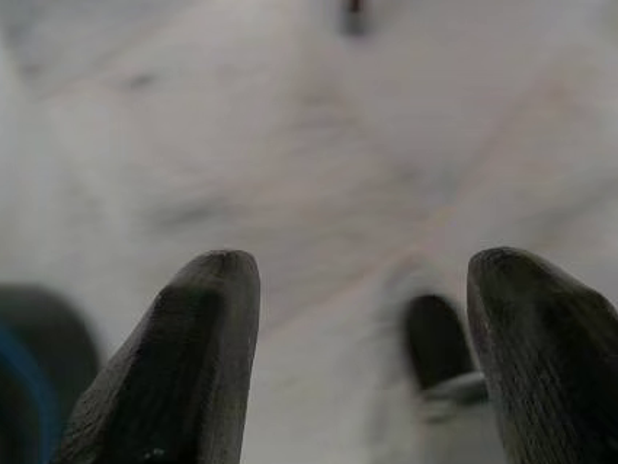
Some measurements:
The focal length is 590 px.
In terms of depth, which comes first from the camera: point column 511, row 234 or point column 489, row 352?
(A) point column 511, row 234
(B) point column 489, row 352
(B) point column 489, row 352
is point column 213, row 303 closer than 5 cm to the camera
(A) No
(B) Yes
(A) No
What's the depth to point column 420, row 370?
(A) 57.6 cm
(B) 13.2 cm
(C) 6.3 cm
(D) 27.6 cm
(A) 57.6 cm
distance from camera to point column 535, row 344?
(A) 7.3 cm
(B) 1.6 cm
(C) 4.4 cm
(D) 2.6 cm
(A) 7.3 cm
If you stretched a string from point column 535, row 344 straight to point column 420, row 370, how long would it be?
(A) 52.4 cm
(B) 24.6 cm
(A) 52.4 cm
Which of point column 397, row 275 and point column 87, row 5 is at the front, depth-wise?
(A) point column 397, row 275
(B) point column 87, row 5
(A) point column 397, row 275
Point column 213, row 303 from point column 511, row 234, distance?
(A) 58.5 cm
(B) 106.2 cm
(A) 58.5 cm
